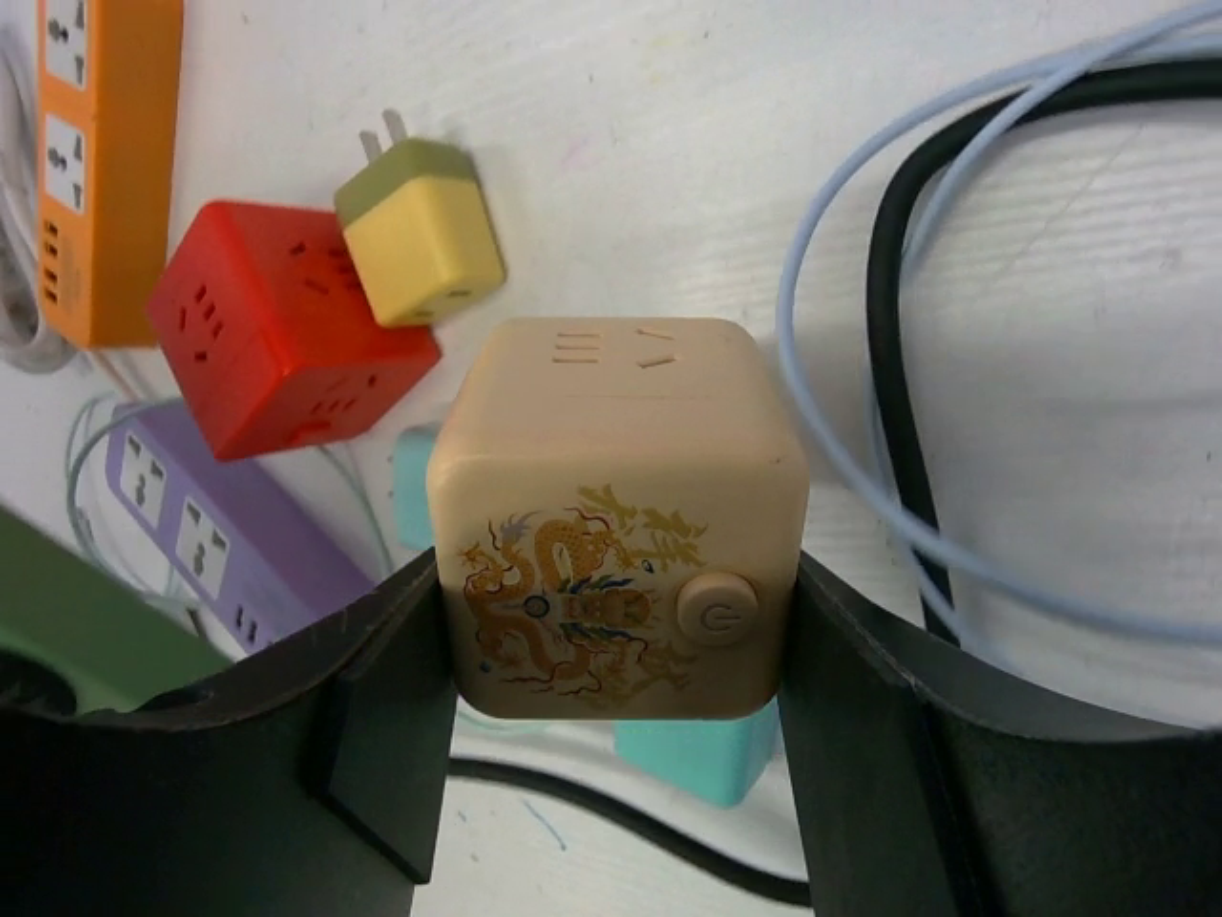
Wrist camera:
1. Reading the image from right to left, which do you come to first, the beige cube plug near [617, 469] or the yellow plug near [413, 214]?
the beige cube plug
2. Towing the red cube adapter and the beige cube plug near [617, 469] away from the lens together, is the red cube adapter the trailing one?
no
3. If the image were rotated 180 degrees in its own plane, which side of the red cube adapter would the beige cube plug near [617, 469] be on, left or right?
left
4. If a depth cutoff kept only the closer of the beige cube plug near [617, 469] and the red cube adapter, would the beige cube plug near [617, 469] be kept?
yes
